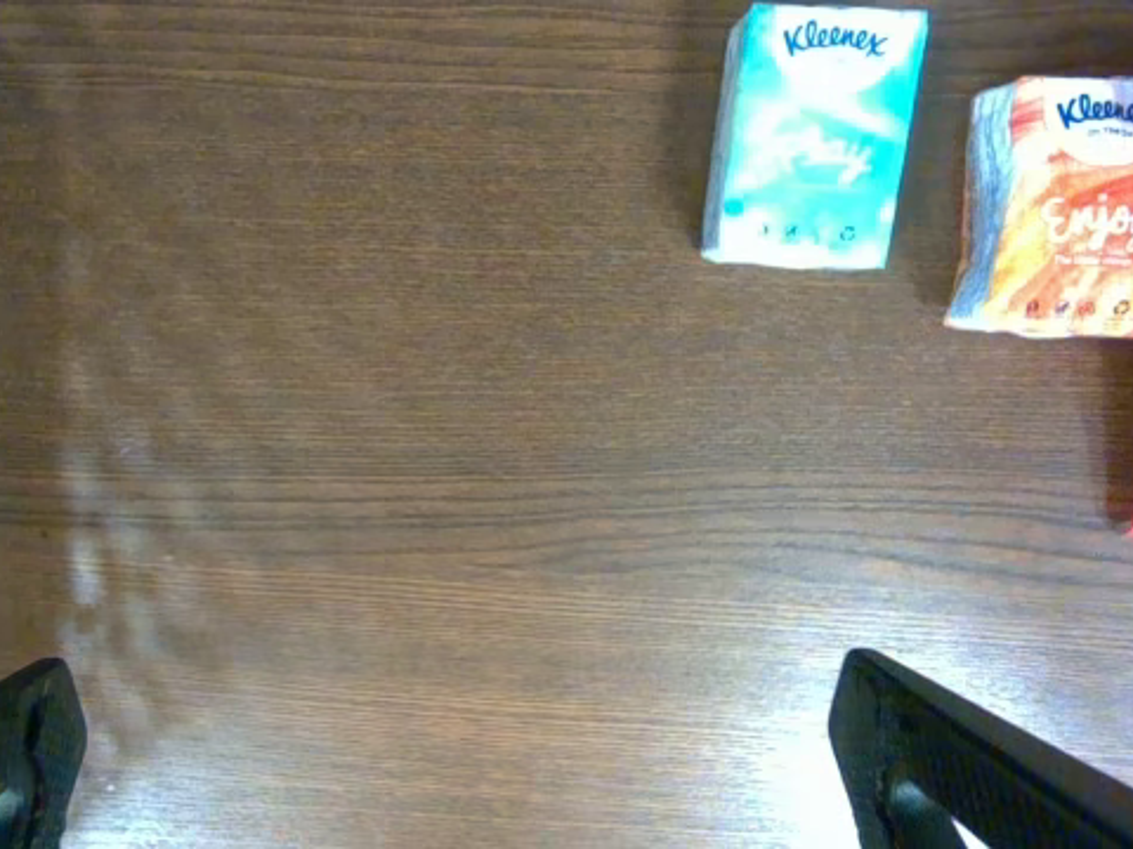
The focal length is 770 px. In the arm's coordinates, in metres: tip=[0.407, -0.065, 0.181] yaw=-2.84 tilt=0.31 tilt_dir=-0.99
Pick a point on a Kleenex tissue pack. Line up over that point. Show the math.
Kleenex tissue pack: pixel (824, 60)
Spot straight below the gripper: (505, 436)
Gap right in the image ≈ 0.094 m
Gap up in the image ≈ 0.121 m
Image right, in the arm's axes = (cos(yaw), sin(yaw)) = (cos(-2.84), sin(-2.84)) = (-0.955, -0.297)
Image up, in the arm's axes = (-sin(yaw), cos(yaw)) = (0.297, -0.955)
Move = gap right · image right + gap up · image up = 0.094 · (-0.955, -0.297) + 0.121 · (0.297, -0.955) = (-0.054, -0.143) m
Target = tip + move = (0.407, -0.065) + (-0.054, -0.143) = (0.353, -0.208) m
Distance to move = √((-0.054)² + (-0.143)²) = 0.153 m
Lined up to begin with (within 0.02 m)? 0.153 ≥ 0.02, so no
